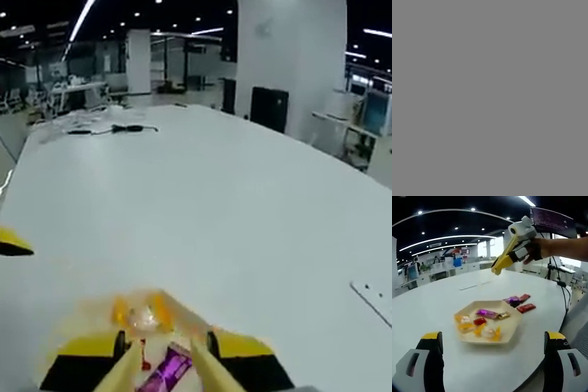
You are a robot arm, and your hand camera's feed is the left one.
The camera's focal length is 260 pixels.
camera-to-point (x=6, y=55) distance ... 432 centimeters
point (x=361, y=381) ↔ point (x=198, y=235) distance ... 37 centimeters
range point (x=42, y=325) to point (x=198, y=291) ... 23 centimeters
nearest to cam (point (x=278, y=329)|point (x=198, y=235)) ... point (x=278, y=329)
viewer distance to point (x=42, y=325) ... 27 centimeters
